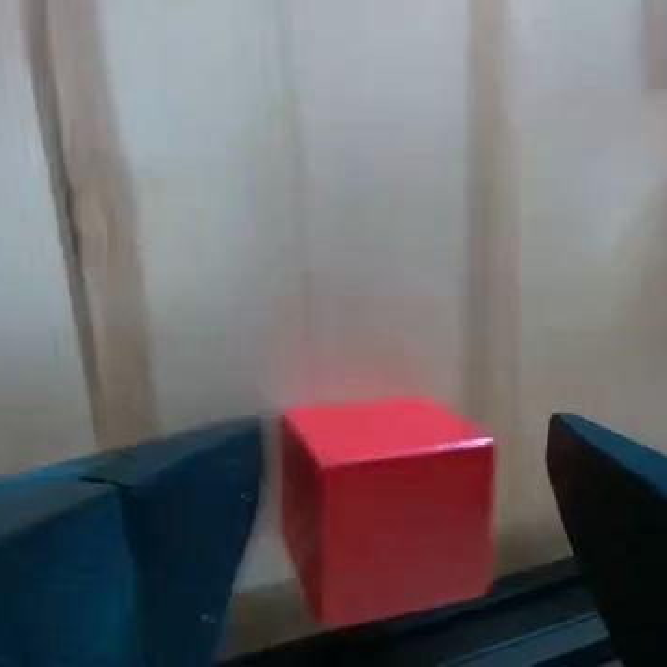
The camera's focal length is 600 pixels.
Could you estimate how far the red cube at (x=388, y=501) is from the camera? The red cube at (x=388, y=501) sits about 3.5 inches away.
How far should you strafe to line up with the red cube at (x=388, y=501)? Close to 0.2 inches left.
